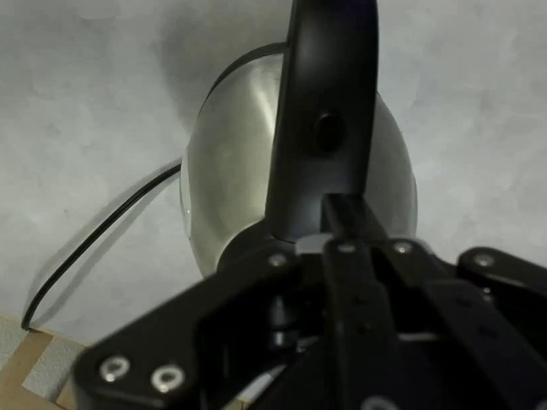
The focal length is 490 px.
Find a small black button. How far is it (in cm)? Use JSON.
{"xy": [330, 131], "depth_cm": 20.2}
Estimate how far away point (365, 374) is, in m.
0.075
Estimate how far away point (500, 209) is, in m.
0.459
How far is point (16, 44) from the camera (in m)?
0.419
